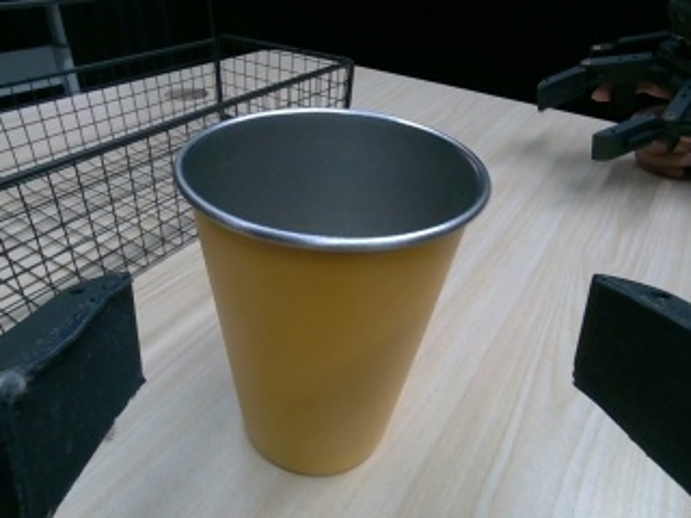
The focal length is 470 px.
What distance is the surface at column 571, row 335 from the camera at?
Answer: I'd estimate 9.8 inches.
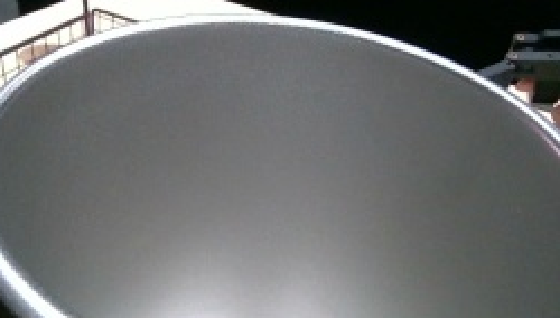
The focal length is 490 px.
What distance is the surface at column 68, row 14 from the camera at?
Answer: I'd estimate 20.4 inches.
